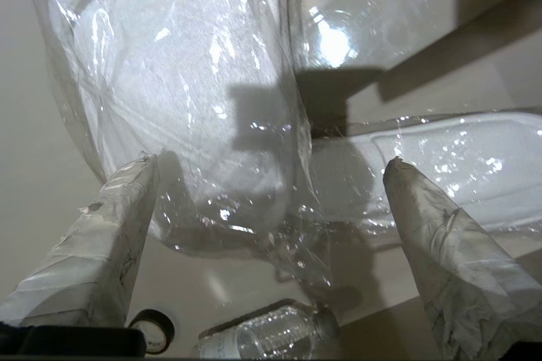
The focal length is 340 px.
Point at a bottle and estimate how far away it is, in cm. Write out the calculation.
Location: (286, 333)
Endpoints: (220, 331), (338, 331)
Size in pixels = 338 − 220 = 118 px
Actual size ≈ 14.6 cm
Distance from the camera = focal length × actual size ÷ size in pixels = 340 × 14.6 ÷ 118 = 42.1 cm
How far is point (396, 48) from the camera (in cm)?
32.1
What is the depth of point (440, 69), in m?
0.320
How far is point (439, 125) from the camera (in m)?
0.308
